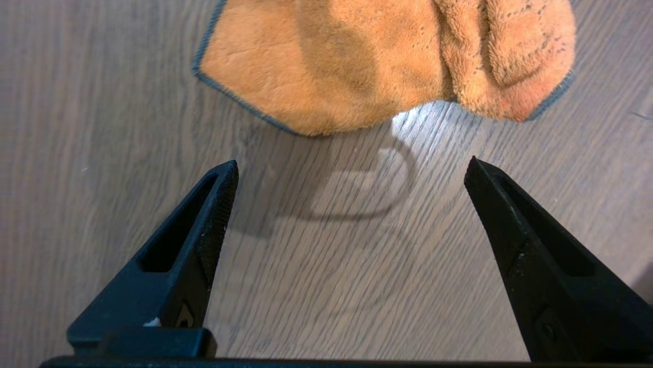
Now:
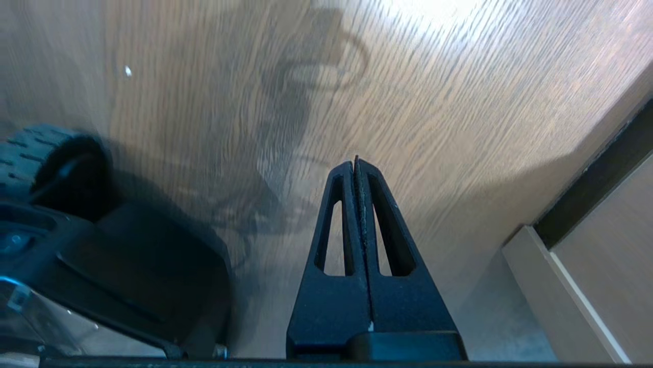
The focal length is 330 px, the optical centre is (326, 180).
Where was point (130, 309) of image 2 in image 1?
out of view
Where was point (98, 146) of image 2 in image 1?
out of view
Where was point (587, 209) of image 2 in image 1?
out of view
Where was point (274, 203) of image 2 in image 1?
out of view
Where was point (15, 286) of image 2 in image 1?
out of view
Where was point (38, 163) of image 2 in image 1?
out of view
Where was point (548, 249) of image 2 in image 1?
out of view
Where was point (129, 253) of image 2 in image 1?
out of view
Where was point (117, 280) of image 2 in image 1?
out of view
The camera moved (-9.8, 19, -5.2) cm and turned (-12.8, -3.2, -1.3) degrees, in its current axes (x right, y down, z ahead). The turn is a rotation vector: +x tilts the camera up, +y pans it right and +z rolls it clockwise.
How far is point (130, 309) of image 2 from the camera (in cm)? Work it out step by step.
Match in image 1: out of view, so can't triangulate
Estimated depth: about 30.5 cm
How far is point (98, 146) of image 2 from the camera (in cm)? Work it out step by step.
Match in image 1: out of view, so can't triangulate
Estimated depth: about 44.7 cm
